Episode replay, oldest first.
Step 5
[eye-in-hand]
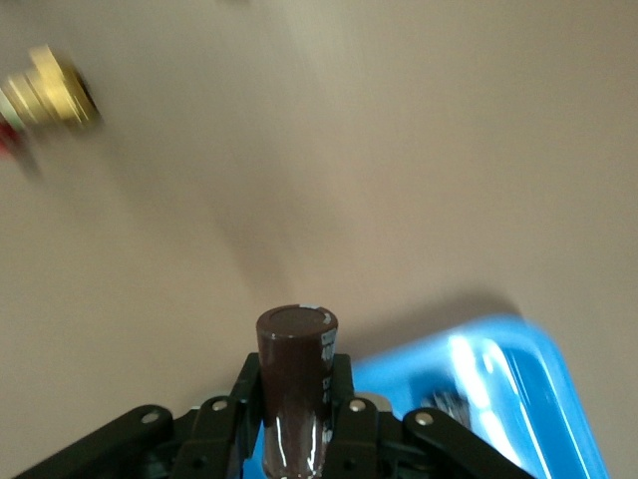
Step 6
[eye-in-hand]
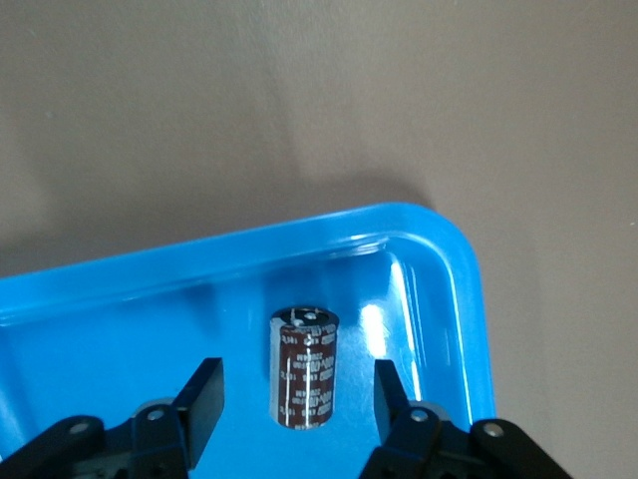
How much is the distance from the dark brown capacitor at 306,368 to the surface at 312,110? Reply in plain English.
The distance from the dark brown capacitor at 306,368 to the surface at 312,110 is 112 mm.
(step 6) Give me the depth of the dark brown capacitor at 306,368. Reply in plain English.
The camera sees the dark brown capacitor at 306,368 at a depth of 161 mm.
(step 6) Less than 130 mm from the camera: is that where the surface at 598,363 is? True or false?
False.
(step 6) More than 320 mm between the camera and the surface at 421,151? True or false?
False.
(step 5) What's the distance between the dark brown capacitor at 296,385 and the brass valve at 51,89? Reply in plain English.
The distance from the dark brown capacitor at 296,385 to the brass valve at 51,89 is 258 mm.
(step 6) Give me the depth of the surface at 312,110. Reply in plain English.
Looking through the camera, the surface at 312,110 is about 171 mm away.
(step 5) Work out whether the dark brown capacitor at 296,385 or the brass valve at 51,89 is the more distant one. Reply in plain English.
Between the dark brown capacitor at 296,385 and the brass valve at 51,89, the one lying at greater depth is the brass valve.
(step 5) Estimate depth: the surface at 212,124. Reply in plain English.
The surface at 212,124 is at a depth of 270 mm.
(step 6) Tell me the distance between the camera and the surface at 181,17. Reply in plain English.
The picture puts the surface at 181,17 at a depth of 162 mm.
